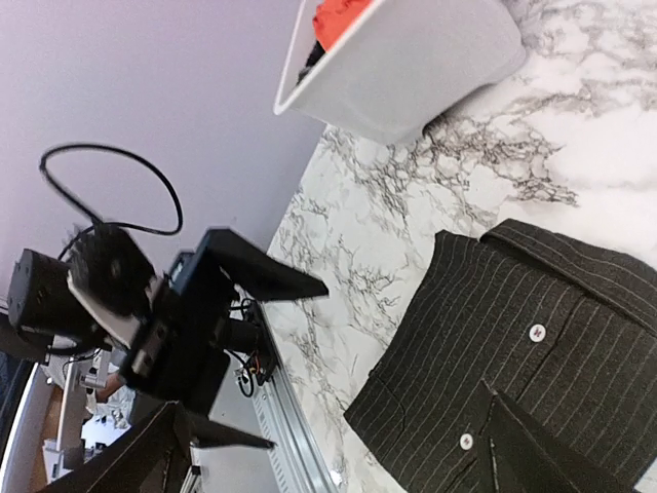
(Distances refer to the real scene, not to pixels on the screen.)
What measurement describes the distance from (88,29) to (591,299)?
83.0 cm

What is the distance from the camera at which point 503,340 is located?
20.9 centimetres

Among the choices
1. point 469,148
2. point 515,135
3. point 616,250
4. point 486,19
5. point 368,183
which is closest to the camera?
point 616,250

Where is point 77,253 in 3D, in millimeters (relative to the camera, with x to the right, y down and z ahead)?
(-107, 4, 131)

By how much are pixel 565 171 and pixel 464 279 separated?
12.6 cm

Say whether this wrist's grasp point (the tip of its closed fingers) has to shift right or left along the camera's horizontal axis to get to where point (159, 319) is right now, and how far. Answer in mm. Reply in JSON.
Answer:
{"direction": "left", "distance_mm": 100}

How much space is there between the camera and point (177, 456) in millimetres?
86

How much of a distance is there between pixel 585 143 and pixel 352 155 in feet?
1.237

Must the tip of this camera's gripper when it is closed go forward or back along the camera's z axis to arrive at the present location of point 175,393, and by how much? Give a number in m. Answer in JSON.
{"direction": "forward", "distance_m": 0.106}

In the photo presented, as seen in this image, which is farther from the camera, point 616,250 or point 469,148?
point 469,148

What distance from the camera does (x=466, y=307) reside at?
0.818 feet

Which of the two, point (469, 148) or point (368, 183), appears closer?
point (469, 148)

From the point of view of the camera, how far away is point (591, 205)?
21.1 cm

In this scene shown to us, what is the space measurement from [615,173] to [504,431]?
9.13 inches

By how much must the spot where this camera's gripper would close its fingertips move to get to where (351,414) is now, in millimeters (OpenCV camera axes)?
(31, 119, 234)

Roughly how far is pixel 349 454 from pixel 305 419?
112 mm

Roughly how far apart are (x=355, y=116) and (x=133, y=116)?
476mm

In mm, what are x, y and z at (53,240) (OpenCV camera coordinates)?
(-583, -7, 624)

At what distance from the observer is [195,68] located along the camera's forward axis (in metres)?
0.612

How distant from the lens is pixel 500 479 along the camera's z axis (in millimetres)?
76

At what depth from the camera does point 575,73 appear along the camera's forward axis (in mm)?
238

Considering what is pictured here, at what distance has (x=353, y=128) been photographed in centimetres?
40.2

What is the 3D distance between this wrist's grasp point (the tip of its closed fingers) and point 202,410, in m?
0.151

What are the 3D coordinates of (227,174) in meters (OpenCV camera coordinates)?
(-0.195, -0.147, 0.718)

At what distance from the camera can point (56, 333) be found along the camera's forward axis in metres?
0.196

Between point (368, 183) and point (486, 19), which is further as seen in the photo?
point (368, 183)

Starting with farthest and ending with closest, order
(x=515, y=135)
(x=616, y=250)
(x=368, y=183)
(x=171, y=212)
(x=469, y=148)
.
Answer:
(x=171, y=212) > (x=368, y=183) > (x=469, y=148) > (x=515, y=135) > (x=616, y=250)
